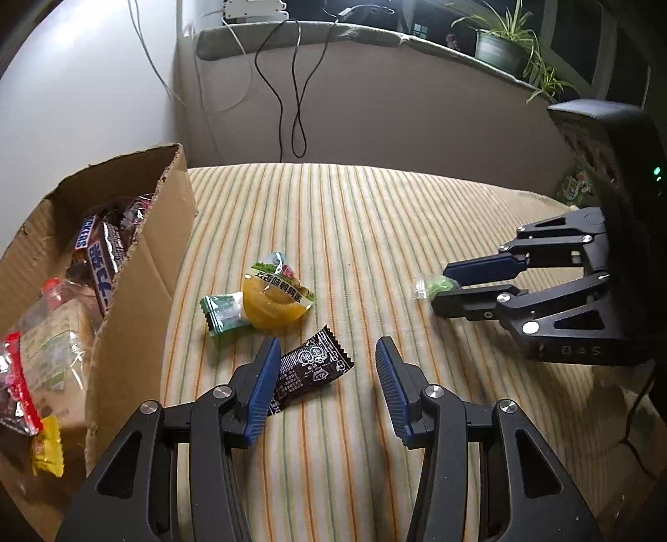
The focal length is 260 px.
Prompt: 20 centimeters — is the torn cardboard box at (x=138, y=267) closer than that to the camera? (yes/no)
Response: Yes.

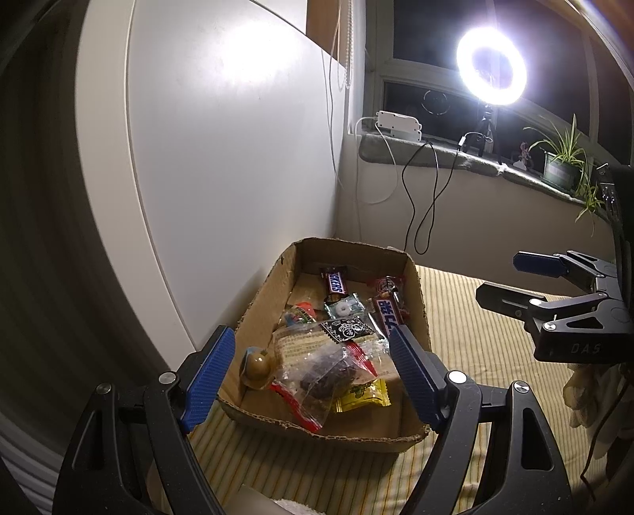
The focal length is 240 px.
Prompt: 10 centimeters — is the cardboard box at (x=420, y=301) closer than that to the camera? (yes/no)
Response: No.

